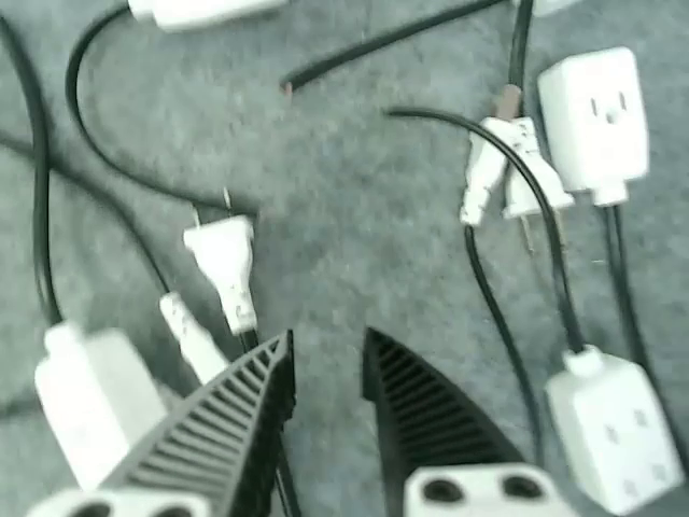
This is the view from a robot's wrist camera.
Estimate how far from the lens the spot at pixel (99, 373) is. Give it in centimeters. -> 13.9 centimeters.
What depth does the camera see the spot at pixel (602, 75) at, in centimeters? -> 17.4 centimeters.
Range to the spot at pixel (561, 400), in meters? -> 0.182 meters.
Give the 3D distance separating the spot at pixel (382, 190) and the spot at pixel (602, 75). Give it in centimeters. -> 8.7 centimeters.
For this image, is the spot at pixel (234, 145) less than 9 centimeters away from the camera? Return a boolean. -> False
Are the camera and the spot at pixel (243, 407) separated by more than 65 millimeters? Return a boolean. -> True
